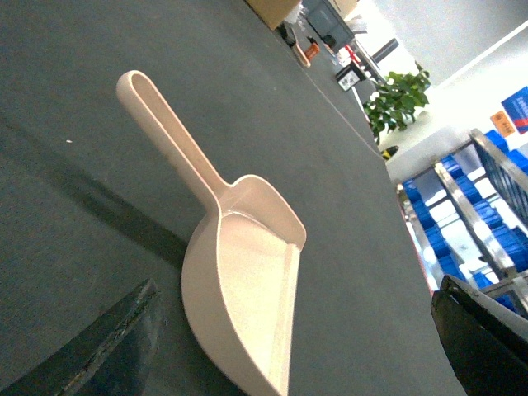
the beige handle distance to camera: 24.7 cm.
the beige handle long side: 12.1 cm.
